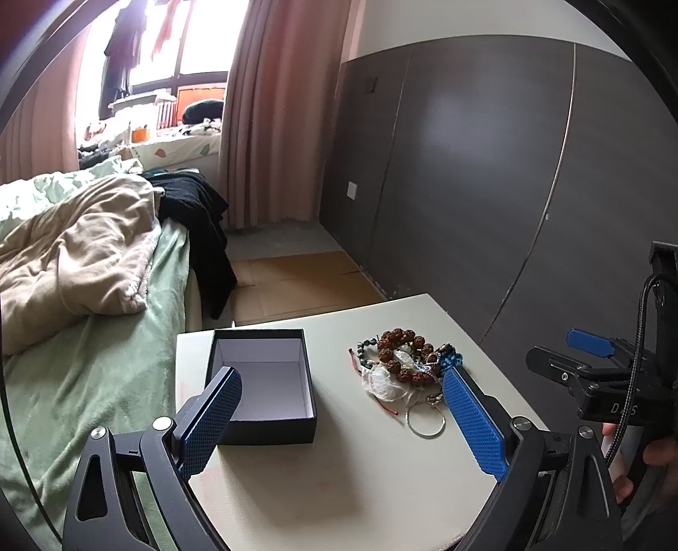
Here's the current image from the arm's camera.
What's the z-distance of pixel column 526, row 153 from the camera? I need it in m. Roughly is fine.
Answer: 0.49 m
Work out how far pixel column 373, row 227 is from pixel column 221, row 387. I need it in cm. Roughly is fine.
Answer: 121 cm
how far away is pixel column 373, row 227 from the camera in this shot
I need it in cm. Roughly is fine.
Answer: 122 cm
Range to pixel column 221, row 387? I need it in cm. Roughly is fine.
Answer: 9 cm
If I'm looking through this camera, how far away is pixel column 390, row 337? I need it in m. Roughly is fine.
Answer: 0.34 m
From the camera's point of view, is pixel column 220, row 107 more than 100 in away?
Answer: no
